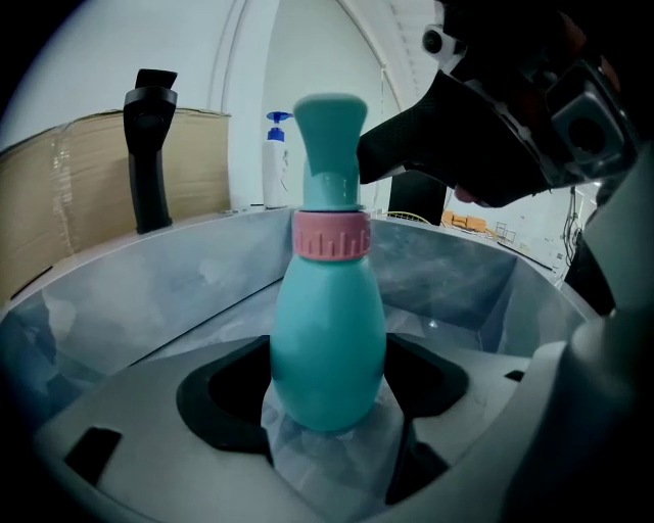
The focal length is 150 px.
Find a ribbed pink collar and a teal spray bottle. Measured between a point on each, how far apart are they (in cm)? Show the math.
Ribbed pink collar: pixel (332, 236), depth: about 5.1 cm
Teal spray bottle: pixel (327, 338), depth: about 5.5 cm
Difference in the image plane: about 3.8 cm
Depth difference = 5.5 - 5.1 = 0.4 cm
Straight-line distance = sqrt(difference in the image plane^2 + depth difference^2) = sqrt(3.8^2 + 0.4^2) = 3.8 cm
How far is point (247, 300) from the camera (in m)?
0.238
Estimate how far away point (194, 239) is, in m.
0.150
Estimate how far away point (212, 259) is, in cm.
17.6
